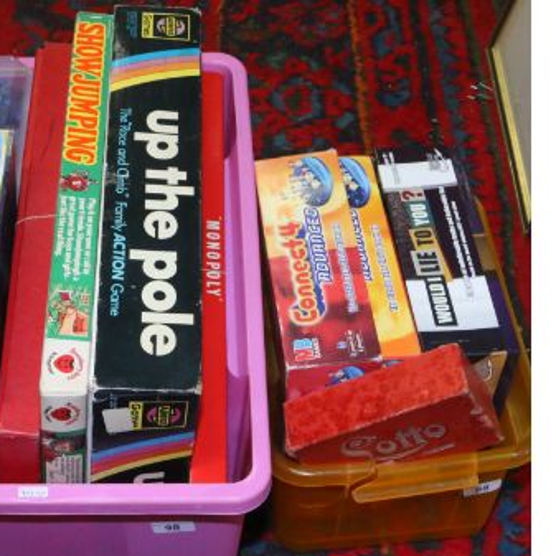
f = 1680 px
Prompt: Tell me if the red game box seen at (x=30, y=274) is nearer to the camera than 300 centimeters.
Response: Yes.

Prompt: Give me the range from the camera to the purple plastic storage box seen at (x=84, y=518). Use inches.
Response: 54.7 inches.

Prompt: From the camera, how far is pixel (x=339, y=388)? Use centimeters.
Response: 142.7 centimeters.

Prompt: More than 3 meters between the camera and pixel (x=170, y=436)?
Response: No.

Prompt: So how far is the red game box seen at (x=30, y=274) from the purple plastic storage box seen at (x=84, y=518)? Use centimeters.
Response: 20.8 centimeters.

